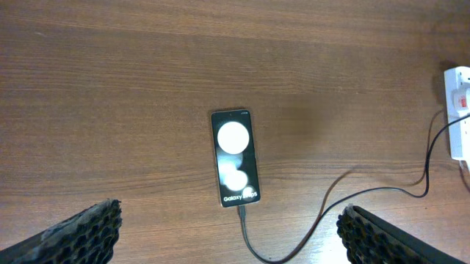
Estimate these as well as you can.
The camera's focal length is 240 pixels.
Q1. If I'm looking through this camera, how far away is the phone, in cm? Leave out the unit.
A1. 41.9

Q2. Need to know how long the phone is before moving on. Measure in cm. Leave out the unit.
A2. 16.4

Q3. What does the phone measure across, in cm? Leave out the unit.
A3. 7.1

